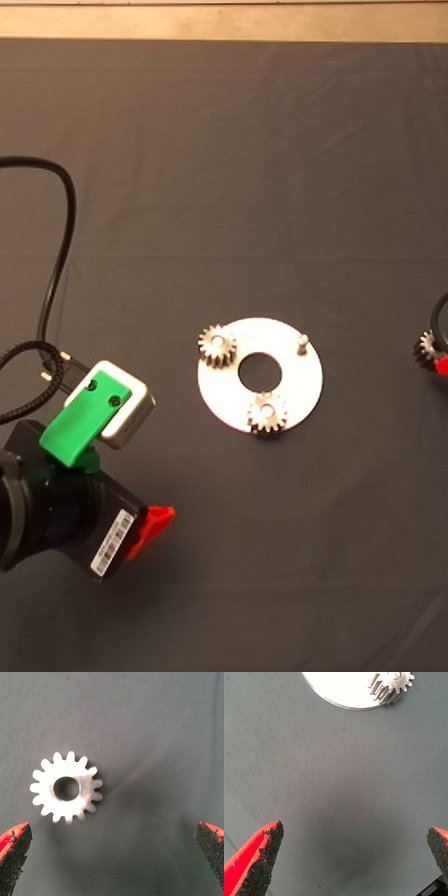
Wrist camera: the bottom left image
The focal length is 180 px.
straight-line distance the spot at (48, 721) to the gear near (65, 787):
4.6 cm
the gear near (65, 787) camera depth:
12.4 cm
true distance the spot at (165, 680) to the spot at (209, 709):
3.8 cm
sensor-to-spot at (48, 721) distance:
11.9 cm
the spot at (52, 875) range from camera:
12.9 cm
